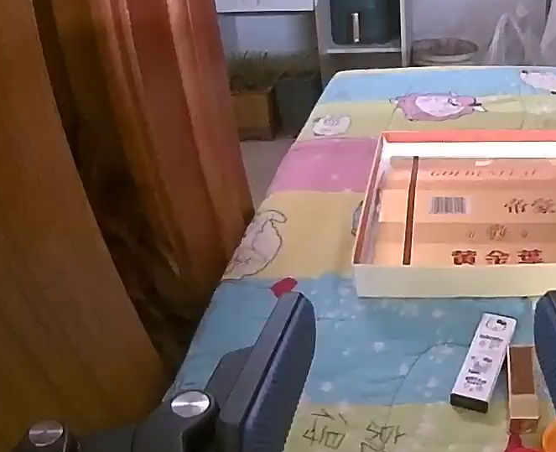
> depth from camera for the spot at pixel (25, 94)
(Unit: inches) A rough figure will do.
About 9 in.
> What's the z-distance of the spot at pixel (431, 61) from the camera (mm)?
About 1902 mm.
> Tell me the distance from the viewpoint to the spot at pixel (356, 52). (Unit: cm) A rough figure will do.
About 190 cm.
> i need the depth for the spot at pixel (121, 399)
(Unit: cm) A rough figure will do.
About 33 cm.
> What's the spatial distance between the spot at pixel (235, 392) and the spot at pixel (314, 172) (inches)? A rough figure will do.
About 19 in.
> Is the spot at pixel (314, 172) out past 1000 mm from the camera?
Nope.
